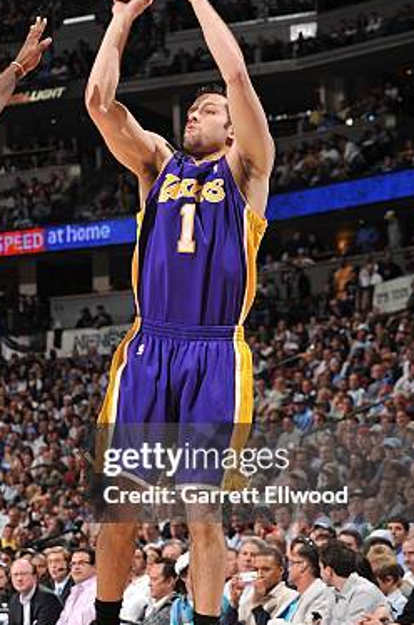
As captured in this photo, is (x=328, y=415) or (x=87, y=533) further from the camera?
(x=328, y=415)

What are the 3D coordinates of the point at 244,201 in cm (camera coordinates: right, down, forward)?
(16, -47, 608)

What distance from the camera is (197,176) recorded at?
6.12 meters

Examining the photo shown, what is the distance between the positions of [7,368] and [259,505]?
1611 cm

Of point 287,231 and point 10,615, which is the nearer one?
point 10,615

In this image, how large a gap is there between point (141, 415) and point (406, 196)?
67.7 ft

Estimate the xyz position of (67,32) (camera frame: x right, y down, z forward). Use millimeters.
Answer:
(-3344, -6711, 34650)

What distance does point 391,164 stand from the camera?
26488 millimetres

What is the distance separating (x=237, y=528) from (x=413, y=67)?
20325 mm

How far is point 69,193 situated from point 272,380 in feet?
40.7

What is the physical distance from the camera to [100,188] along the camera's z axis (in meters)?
31.9

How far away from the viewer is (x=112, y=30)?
5932mm

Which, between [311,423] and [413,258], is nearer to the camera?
[311,423]

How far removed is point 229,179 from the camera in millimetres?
6104

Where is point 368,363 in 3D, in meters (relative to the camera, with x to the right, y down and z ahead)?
(2.08, 0.66, 18.83)

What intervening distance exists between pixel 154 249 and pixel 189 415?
71 cm

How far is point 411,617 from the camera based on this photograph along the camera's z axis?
9.87 meters

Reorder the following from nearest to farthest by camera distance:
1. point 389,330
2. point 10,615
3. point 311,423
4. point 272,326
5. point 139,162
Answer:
point 139,162
point 10,615
point 311,423
point 389,330
point 272,326

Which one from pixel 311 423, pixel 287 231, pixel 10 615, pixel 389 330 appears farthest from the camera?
pixel 287 231

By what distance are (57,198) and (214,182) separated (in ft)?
84.6

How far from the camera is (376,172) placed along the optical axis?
26574mm

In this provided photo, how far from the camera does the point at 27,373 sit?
27.2 metres

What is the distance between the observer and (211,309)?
6011mm
